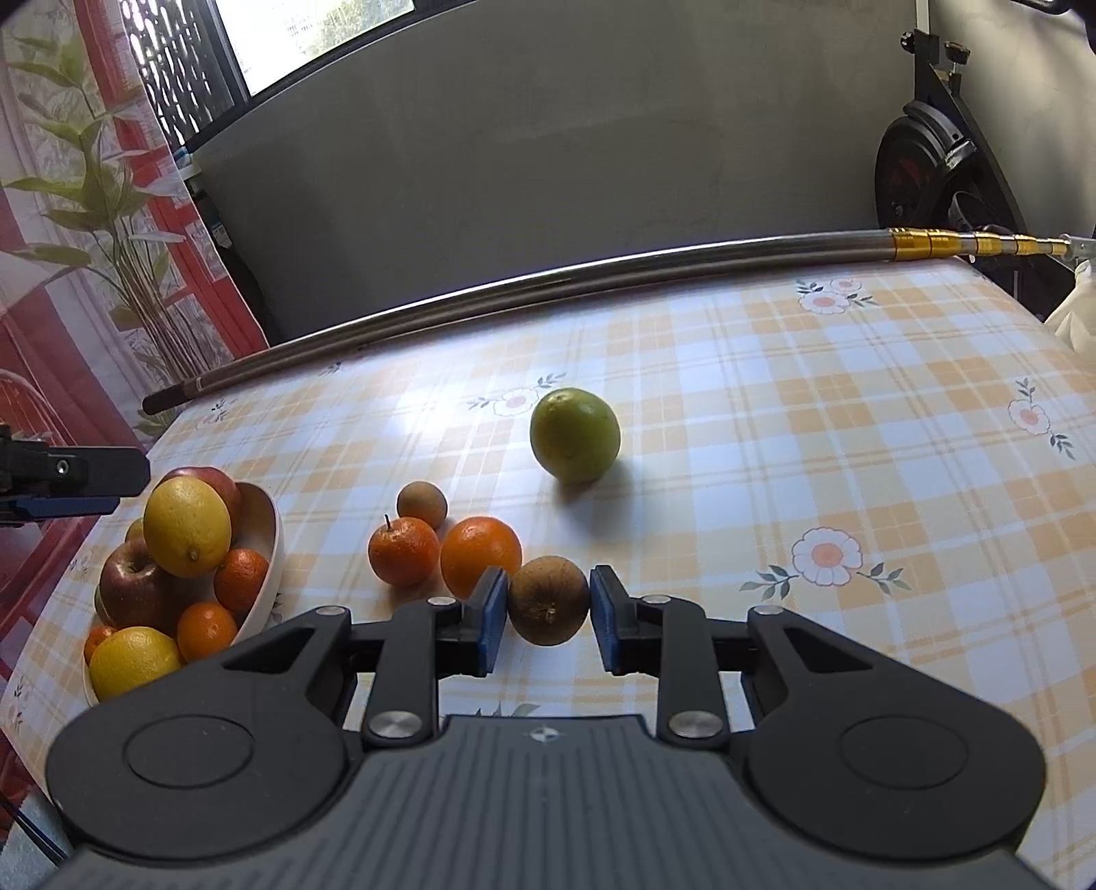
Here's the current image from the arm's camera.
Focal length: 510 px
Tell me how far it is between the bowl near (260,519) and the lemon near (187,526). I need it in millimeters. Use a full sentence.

The straight-line distance between the bowl near (260,519) and the lemon near (187,526) is 78 millimeters.

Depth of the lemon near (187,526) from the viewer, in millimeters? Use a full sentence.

The lemon near (187,526) sits 219 millimeters from the camera.

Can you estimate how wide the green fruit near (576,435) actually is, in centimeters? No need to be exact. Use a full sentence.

Width-wise, the green fruit near (576,435) comes in at 5 centimeters.

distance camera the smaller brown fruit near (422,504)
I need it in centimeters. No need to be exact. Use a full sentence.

The distance between the lens and the smaller brown fruit near (422,504) is 26 centimeters.

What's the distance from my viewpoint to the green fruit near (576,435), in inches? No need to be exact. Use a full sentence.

From the lens, the green fruit near (576,435) is about 10 inches away.

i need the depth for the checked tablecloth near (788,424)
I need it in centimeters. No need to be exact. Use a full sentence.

The checked tablecloth near (788,424) is at a depth of 25 centimeters.

